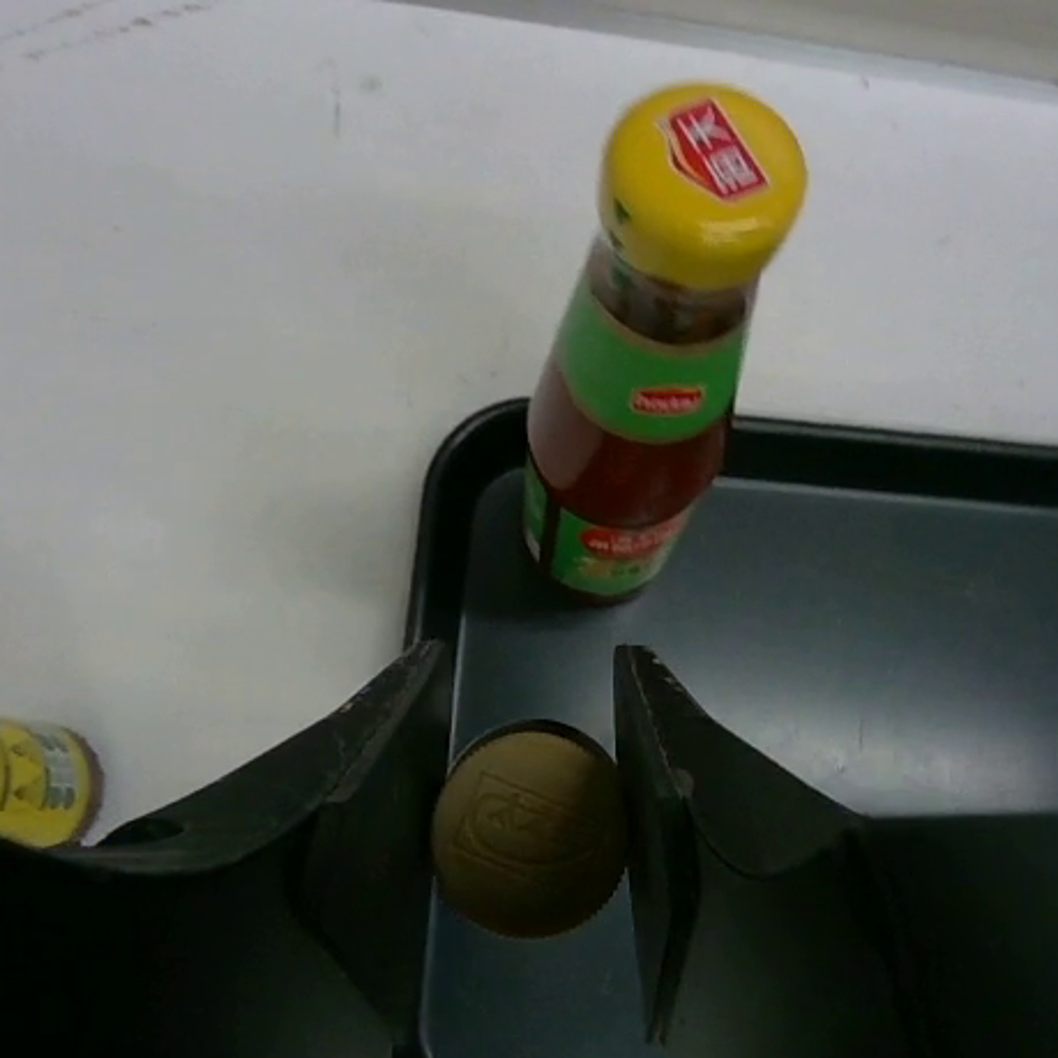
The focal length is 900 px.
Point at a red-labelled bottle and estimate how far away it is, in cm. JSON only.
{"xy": [701, 167], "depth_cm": 14.1}
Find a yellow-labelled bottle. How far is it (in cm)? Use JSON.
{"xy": [10, 777], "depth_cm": 23.5}
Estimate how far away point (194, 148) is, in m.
0.361
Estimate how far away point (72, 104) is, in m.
0.364
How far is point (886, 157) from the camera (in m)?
0.381
